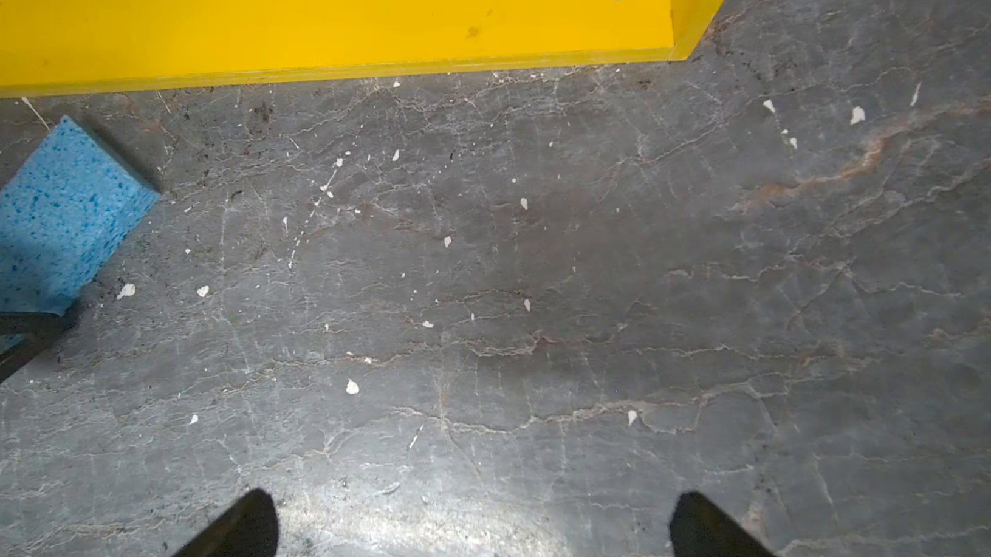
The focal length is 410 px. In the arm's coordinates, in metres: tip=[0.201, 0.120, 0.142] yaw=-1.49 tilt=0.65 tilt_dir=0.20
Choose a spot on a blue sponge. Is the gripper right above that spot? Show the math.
Blue sponge: at (74, 201)
Going straight down, the gripper lands at: (505, 421)
Offset right in the picture: about -0.265 m
Offset up in the picture: about 0.120 m
Picture right, in the arm's axes = (cos(yaw), sin(yaw)) = (cos(-1.49), sin(-1.49)) = (0.081, -0.997)
Picture up, in the arm's axes = (-sin(yaw), cos(yaw)) = (0.997, 0.081)
Move = offset right * picture right + offset up * picture up = -0.265 * (0.081, -0.997) + 0.120 * (0.997, 0.081) = (0.098, 0.274) m
New position = tip + move = (0.201, 0.120) + (0.098, 0.274) = (0.299, 0.394) m
Distance to move = sqrt(0.098^2 + 0.274^2) = 0.291 m
Lined up (within 0.02 m)? 0.291 >= 0.02, so no
